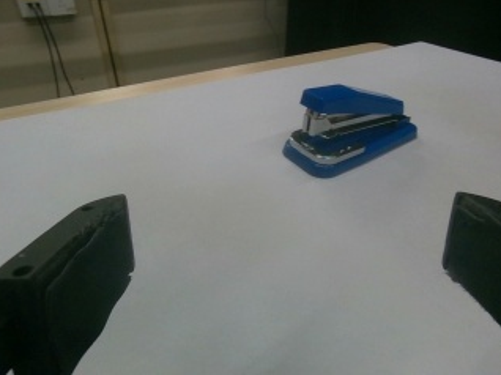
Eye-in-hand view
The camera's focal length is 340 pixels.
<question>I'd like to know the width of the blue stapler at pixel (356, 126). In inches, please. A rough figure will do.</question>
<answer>3 inches or so.</answer>
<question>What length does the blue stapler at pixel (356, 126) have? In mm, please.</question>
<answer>107 millimeters end to end.</answer>
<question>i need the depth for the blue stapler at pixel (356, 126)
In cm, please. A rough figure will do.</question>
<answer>About 29 centimeters.</answer>
